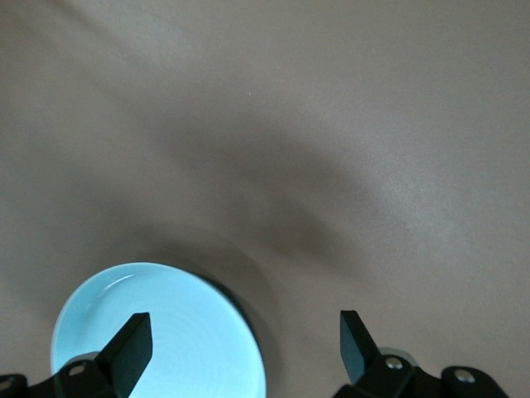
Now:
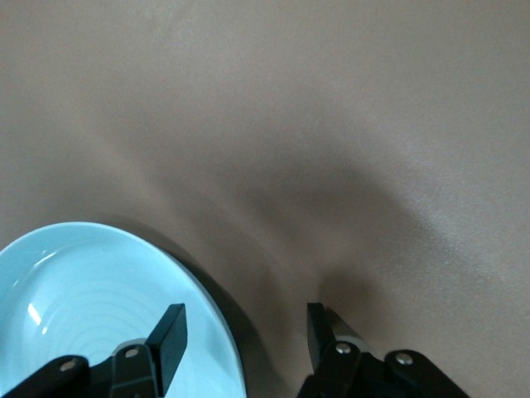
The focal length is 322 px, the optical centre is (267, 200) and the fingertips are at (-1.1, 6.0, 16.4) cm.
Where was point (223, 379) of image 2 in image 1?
[241, 361]
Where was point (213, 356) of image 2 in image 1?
[232, 343]
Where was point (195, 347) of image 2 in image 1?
[215, 337]
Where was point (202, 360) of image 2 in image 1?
[222, 347]
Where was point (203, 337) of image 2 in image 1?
[222, 328]
